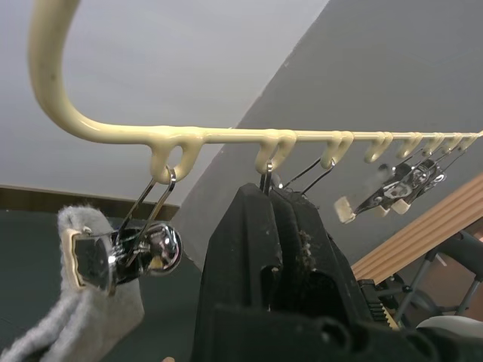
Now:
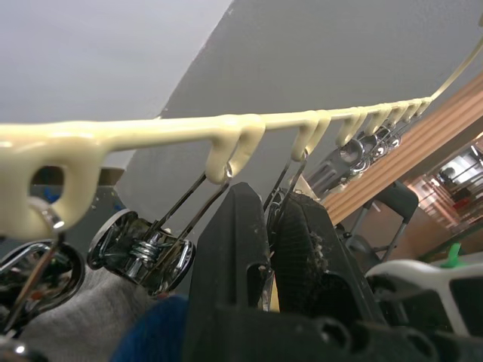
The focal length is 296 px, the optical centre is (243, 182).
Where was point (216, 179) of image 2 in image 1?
moved
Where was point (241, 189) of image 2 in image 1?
on the gripper
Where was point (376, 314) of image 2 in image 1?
on the gripper
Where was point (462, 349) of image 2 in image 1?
on the gripper
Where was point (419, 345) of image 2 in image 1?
on the gripper
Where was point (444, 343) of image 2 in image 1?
on the gripper
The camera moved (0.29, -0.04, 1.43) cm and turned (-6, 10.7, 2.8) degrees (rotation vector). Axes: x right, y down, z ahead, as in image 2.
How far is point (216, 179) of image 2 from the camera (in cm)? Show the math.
Match in image 1: it moved, so can't triangulate
Depth ≈ 9.0 cm
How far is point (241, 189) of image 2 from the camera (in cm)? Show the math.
Match in image 1: it moves with the camera, so can't triangulate
Depth ≈ 8.9 cm
